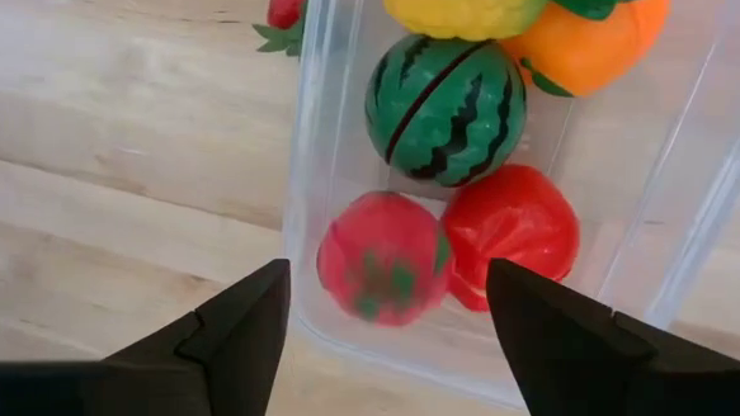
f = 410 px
<question>What's the distance to the spot at [315, 322] from the camera position?
[A] 160.6 cm
[B] 86.4 cm
[C] 46.5 cm
[D] 25.0 cm</question>
<answer>[D] 25.0 cm</answer>
<question>Next, the distance between the spot at [241, 28] and the strawberry at [286, 4].
[A] 0.8 cm
[B] 1.4 cm
[C] 2.5 cm
[D] 4.4 cm</question>
<answer>[D] 4.4 cm</answer>
<question>What's the distance to the spot at [241, 28] from the camera position?
[A] 20.0 cm
[B] 40.6 cm
[C] 9.9 cm
[D] 4.9 cm</question>
<answer>[A] 20.0 cm</answer>
<question>Please report the distance between the lens and the strawberry at [286, 4].
[A] 16.8 cm
[B] 33.9 cm</question>
<answer>[A] 16.8 cm</answer>
<question>At what distance from the camera does the spot at [612, 396] appear?
[A] 6.5 cm
[B] 18.4 cm
[C] 11.0 cm</question>
<answer>[A] 6.5 cm</answer>
<question>Tell me how far into the scene the spot at [235, 26] sits, measured from the camera.
[A] 30.5 cm
[B] 46.5 cm
[C] 20.1 cm
[D] 13.2 cm</question>
<answer>[C] 20.1 cm</answer>
